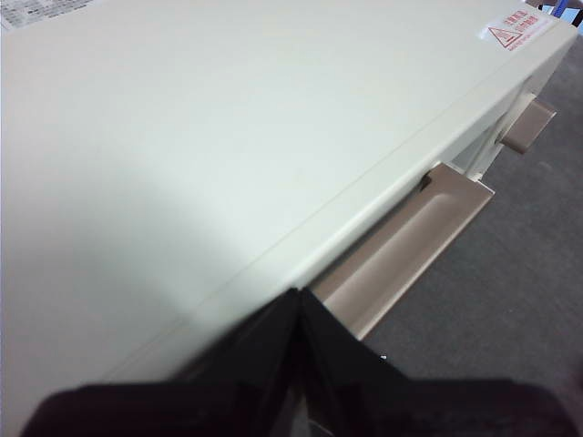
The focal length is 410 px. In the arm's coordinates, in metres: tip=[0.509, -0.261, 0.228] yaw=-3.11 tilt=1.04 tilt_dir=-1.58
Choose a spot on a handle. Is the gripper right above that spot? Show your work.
Handle: pixel (400, 254)
Where the gripper would land: (301, 318)
Offset right in the image ≈ 0.038 m
Offset up in the image ≈ 0.033 m
Image right, in the arm's axes = (cos(yaw), sin(yaw)) = (cos(-3.11), sin(-3.11)) = (-1.000, -0.032)
Image up, in the arm's axes = (-sin(yaw), cos(yaw)) = (0.032, -1.000)
Move = offset right × image right + offset up × image up = 0.038 × (-1.000, -0.032) + 0.033 × (0.032, -1.000) = (-0.037, -0.034) m
Goal = tip + move = (0.509, -0.261) + (-0.037, -0.034) = (0.472, -0.295) m
Distance to move = √((-0.037)² + (-0.034)²) = 0.050 m
Lined up (within 0.02 m)? 0.050 ≥ 0.02, so no
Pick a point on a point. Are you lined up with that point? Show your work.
Point: pixel (299, 292)
Where the gripper would land: (301, 318)
Offset right in the image ≈ -0.001 m
Offset up in the image ≈ 0.008 m
Image right, in the arm's axes = (cos(yaw), sin(yaw)) = (cos(-3.11), sin(-3.11)) = (-1.000, -0.032)
Image up, in the arm's axes = (-sin(yaw), cos(yaw)) = (0.032, -1.000)
Move = offset right × image right + offset up × image up = -0.001 × (-1.000, -0.032) + 0.008 × (0.032, -1.000) = (0.001, -0.008) m
Goal = tip + move = (0.509, -0.261) + (0.001, -0.008) = (0.510, -0.269) m
Distance to move = √(0.001² + (-0.008)²) = 0.008 m
Lined up (within 0.02 m)? 0.008 < 0.02, so yes
